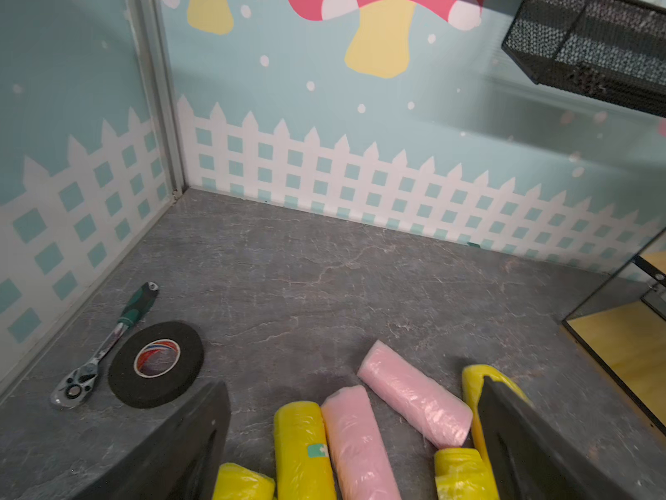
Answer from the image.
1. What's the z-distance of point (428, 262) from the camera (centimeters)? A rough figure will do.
56
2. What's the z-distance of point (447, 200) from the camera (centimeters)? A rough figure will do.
60
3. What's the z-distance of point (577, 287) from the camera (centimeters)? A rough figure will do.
59
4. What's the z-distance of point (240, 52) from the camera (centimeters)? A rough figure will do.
47
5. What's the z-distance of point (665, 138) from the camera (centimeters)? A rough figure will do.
49
